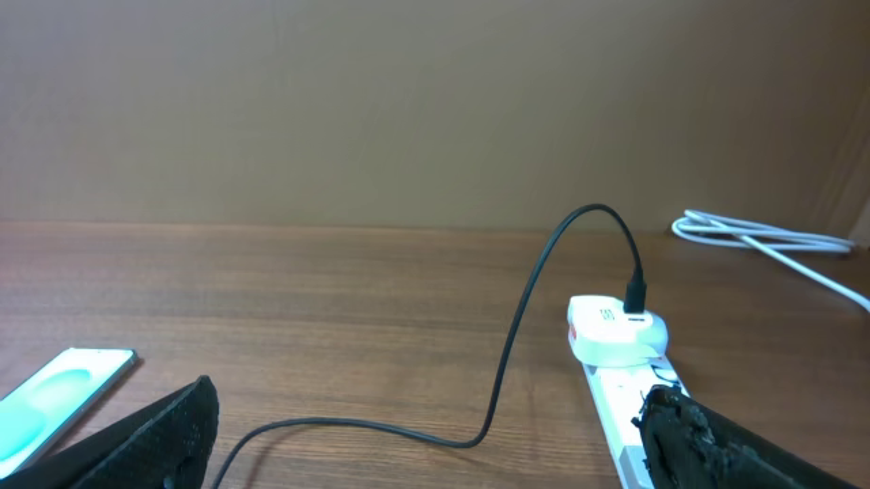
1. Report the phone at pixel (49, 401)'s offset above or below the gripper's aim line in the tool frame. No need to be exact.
7 in down
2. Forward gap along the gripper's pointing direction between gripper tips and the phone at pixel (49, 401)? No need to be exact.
roughly 7 in
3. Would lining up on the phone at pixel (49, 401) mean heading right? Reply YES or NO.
NO
